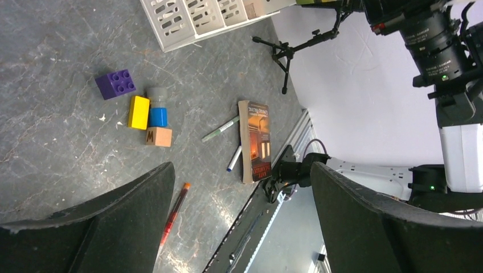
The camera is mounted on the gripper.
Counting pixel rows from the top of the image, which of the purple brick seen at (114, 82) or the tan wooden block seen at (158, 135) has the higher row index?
the tan wooden block
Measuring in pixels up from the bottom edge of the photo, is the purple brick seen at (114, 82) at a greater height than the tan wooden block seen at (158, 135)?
yes
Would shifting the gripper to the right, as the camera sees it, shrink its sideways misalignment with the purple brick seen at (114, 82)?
no
